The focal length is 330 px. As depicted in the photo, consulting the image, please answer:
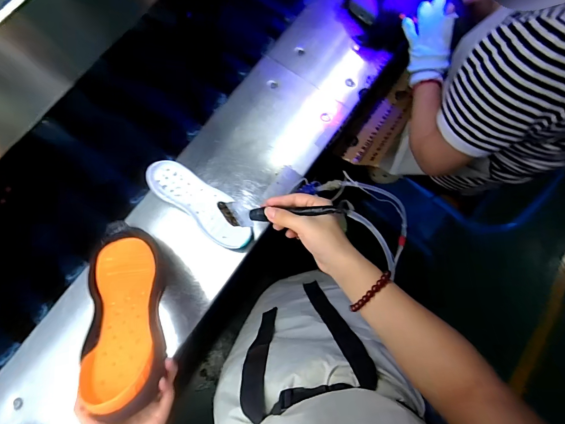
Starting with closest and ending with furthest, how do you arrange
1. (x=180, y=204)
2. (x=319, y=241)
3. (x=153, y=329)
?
(x=319, y=241) < (x=153, y=329) < (x=180, y=204)

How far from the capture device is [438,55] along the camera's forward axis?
650 mm

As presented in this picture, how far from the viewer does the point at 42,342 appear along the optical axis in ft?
1.98

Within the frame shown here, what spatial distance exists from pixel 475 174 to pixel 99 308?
0.73 m

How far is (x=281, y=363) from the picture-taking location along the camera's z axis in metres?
0.42

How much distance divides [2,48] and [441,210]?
1.11 metres

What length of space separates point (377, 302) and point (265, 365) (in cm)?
18.7

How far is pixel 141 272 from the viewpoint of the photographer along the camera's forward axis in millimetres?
526

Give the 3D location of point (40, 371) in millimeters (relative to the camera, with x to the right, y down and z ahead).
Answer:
(-430, 283, 594)

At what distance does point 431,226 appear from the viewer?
1158 millimetres

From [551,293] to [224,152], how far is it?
4.295 feet

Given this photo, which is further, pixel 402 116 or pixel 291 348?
pixel 402 116

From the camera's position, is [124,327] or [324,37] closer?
[124,327]

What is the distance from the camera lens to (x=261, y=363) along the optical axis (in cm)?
44.3

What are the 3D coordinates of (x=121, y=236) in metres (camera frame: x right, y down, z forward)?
(-0.282, 0.043, 0.582)

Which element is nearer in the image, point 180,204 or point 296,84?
point 180,204

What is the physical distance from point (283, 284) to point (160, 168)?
38.0 cm

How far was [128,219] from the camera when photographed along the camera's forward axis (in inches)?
25.25

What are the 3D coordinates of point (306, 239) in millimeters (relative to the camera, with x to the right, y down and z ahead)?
(28, 31, 369)

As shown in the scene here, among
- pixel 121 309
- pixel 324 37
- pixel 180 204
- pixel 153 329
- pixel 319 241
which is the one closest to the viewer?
pixel 319 241

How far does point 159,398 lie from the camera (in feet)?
1.37

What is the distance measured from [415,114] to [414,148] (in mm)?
81

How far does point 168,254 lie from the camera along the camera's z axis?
62.6 cm
